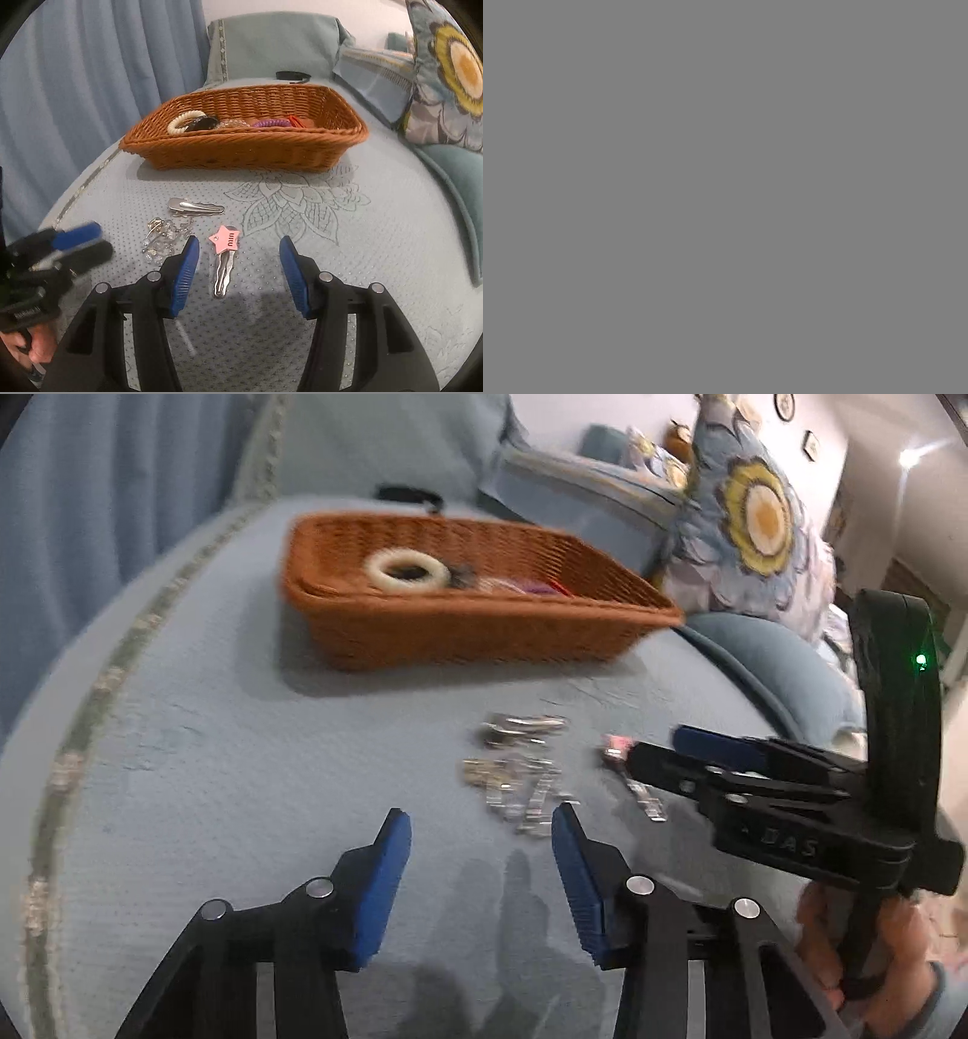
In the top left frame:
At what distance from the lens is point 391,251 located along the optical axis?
0.382ft

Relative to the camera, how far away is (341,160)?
21.1cm

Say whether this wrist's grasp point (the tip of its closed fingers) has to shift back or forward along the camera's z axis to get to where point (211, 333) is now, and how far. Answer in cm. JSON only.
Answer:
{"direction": "back", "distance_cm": 3.2}

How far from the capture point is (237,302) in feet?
0.37

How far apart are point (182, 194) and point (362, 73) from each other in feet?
2.39

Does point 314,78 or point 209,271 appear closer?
point 209,271

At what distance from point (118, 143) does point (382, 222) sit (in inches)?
23.10

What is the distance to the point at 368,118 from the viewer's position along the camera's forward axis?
343mm

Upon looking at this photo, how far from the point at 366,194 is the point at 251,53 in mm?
1052

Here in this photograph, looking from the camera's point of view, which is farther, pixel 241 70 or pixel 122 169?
pixel 241 70

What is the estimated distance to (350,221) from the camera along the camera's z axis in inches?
5.74

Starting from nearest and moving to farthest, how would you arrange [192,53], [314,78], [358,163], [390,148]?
[358,163] < [390,148] < [314,78] < [192,53]

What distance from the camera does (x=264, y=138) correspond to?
0.484 ft

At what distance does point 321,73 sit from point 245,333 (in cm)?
111.5

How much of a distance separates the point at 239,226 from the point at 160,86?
32.53 inches

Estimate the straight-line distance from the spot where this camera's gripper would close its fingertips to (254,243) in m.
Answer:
0.02

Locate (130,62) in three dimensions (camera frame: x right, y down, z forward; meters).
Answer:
(-0.447, -0.542, 0.502)

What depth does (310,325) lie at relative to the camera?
92 mm

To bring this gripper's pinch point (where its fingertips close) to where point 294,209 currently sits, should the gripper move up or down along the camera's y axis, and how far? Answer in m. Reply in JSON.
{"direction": "up", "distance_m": 0.024}

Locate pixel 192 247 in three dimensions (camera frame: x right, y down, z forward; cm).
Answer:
(-2.9, 3.1, 10.7)

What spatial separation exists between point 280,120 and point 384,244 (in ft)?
0.63

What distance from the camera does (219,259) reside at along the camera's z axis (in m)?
0.14

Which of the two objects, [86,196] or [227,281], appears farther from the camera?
[86,196]

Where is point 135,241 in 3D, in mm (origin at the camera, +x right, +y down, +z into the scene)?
(-105, 46, 159)

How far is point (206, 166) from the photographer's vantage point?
0.22m

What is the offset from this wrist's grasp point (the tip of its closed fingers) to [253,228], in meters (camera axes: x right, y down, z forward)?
(0.010, -0.009, 0.026)

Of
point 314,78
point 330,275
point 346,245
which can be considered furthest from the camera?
point 314,78
